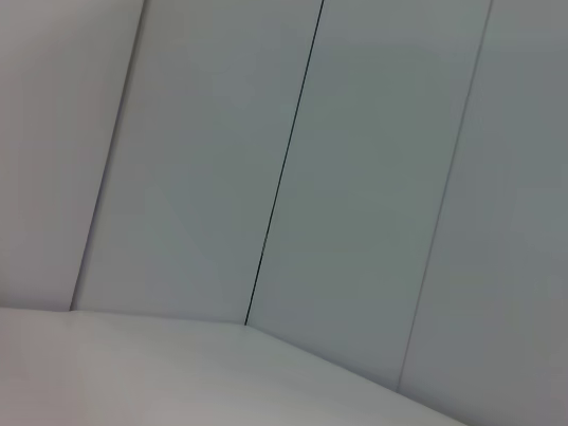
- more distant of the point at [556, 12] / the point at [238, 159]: The point at [238, 159].
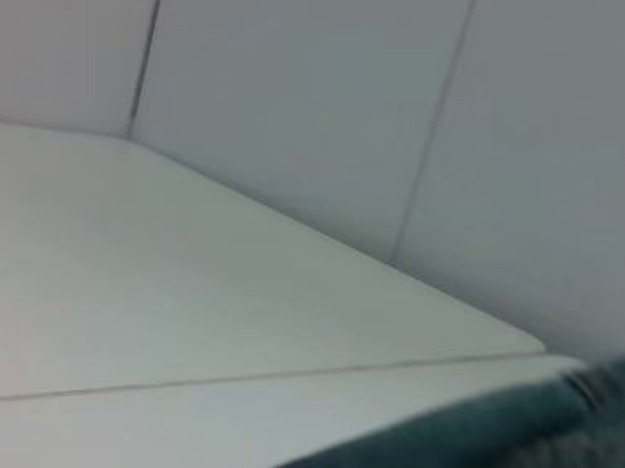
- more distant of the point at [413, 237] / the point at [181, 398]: The point at [413, 237].
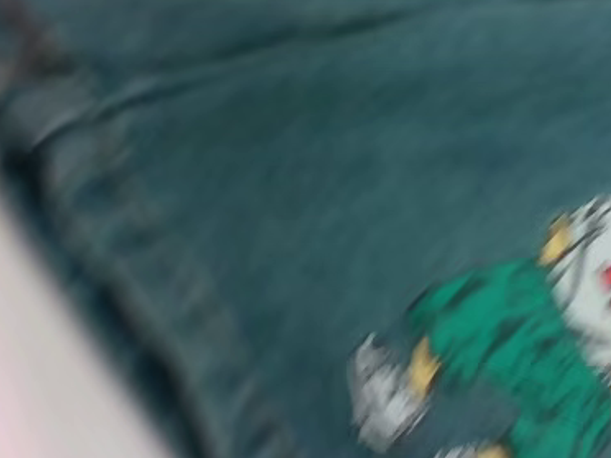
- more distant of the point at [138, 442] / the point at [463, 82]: The point at [463, 82].
